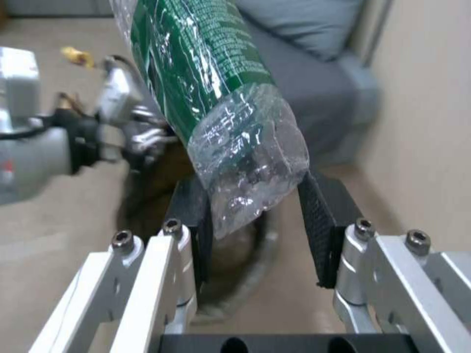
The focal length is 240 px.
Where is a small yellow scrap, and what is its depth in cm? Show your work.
Location: (73, 55)
Edge pixels: (60, 51), (94, 62)
Apparent size = sqrt((94 - 60)**2 + (62 - 51)**2) = 36 px
True size ~ 21.2 cm
Distance = focal length * true size / apparent size = 240 * 21.2 / 36 = 141.3 cm
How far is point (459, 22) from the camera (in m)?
0.605
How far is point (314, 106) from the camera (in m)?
0.842
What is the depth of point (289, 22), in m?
0.920
